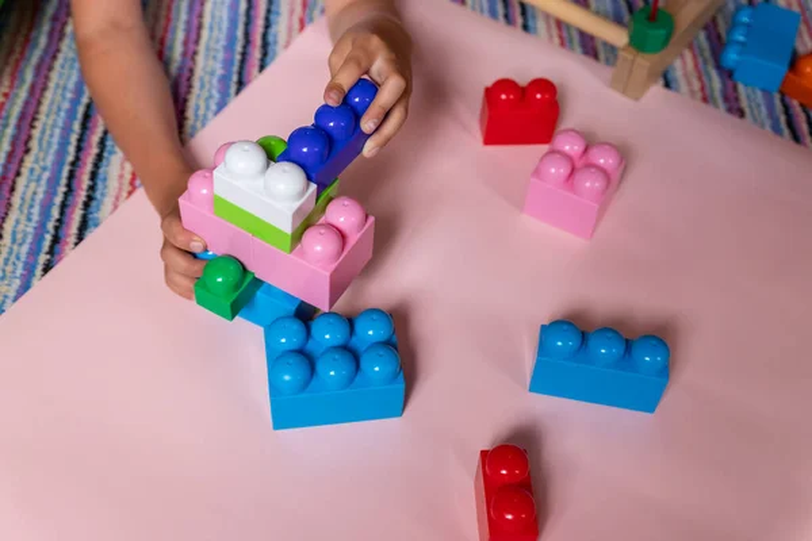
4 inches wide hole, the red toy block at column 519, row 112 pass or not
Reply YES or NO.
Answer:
YES.
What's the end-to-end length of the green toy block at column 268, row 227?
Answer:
It comes to about 2.7 inches.
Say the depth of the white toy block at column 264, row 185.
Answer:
It's about 35.7 inches away.
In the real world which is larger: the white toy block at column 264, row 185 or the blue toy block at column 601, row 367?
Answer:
That's the blue toy block.
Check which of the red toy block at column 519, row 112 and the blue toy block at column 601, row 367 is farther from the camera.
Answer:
The farther one is the red toy block.
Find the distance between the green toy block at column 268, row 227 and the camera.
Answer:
I'd estimate 36.4 inches.
